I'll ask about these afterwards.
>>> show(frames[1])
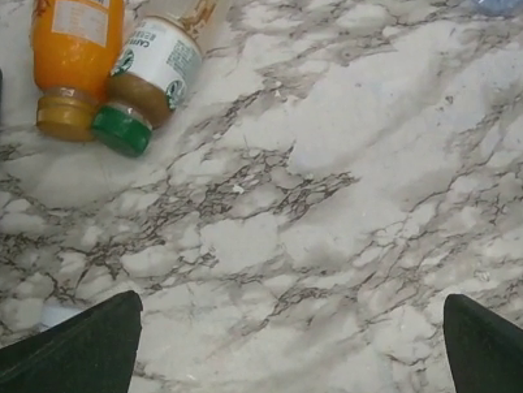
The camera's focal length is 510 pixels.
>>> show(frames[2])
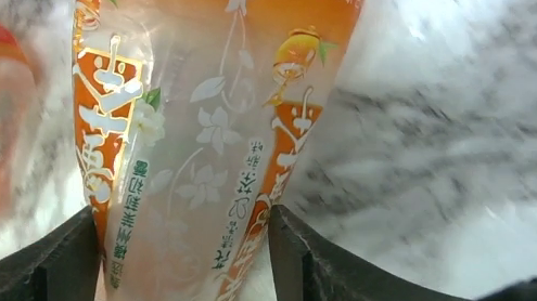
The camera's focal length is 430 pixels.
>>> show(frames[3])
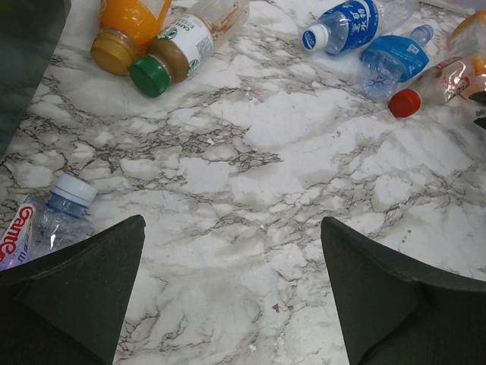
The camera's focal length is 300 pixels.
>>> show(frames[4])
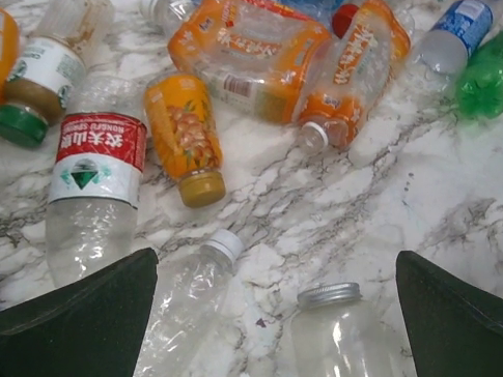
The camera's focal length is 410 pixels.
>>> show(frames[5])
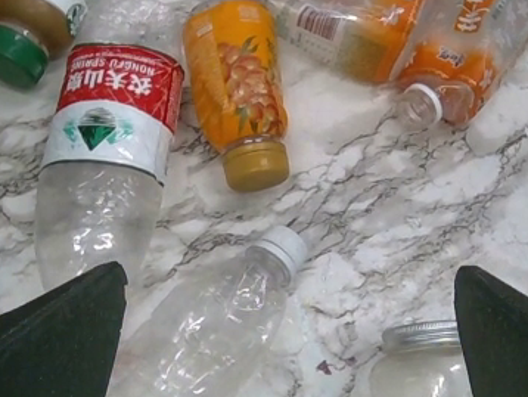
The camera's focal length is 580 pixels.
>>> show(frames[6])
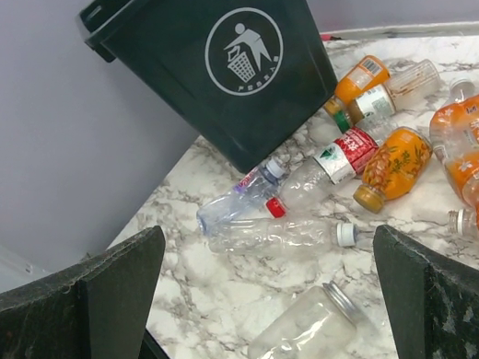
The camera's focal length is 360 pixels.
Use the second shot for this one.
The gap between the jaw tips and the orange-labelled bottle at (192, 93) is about two inches.
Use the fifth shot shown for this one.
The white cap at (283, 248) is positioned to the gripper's left.
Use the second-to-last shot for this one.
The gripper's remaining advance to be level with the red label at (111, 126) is six inches.
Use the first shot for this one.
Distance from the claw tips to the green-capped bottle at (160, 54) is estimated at eleven inches.
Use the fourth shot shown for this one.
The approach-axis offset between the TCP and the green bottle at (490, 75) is twelve inches.
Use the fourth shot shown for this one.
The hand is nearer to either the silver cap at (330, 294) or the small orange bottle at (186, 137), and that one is the silver cap.
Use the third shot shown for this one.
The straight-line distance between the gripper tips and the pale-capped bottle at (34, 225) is seven inches.
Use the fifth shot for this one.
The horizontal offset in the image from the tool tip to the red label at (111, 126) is four inches left.
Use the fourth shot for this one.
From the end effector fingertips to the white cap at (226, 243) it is eight inches.
